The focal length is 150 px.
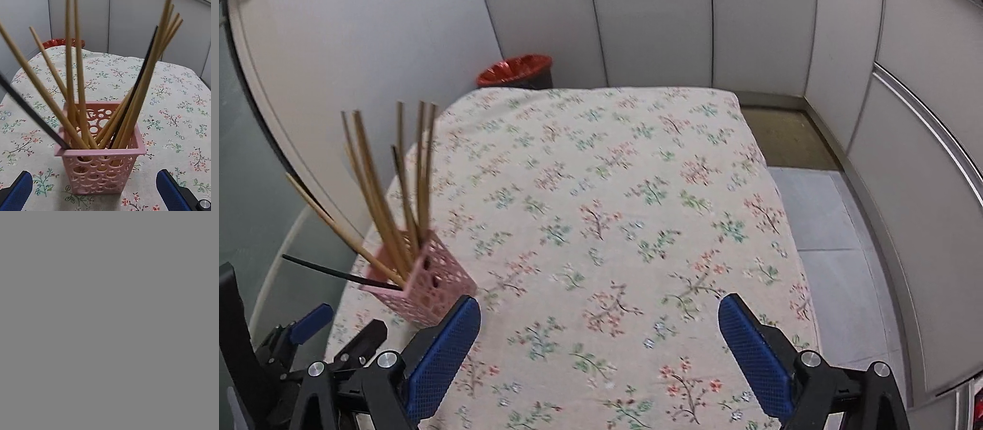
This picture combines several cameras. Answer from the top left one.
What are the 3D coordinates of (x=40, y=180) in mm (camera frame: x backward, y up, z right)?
(-185, -104, -92)

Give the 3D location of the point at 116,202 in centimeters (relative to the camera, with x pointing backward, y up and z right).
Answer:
(-16.9, -12.3, 1.6)

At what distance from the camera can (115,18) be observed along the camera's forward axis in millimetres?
901

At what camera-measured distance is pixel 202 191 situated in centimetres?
17.8

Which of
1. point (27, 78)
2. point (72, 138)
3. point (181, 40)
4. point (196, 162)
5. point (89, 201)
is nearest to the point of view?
point (72, 138)

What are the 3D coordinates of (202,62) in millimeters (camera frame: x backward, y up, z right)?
(-1043, 373, 786)

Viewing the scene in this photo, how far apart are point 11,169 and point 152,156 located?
22.8cm

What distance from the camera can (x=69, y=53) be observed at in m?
0.14

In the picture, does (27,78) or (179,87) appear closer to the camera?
(27,78)

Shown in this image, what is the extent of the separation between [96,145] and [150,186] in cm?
10.2

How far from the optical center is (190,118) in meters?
0.32

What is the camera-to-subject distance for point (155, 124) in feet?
0.96

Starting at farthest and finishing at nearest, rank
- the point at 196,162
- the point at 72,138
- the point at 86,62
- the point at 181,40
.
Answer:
the point at 181,40
the point at 86,62
the point at 196,162
the point at 72,138

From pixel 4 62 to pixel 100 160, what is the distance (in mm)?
569

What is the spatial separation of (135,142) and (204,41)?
1.21 metres

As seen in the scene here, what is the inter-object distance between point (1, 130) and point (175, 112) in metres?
0.37

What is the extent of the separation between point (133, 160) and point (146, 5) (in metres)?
1.03

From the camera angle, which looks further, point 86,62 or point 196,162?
point 86,62

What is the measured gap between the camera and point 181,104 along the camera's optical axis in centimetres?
35.5

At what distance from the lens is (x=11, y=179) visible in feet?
0.58

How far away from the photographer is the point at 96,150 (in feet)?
0.39

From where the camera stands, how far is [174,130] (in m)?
0.28
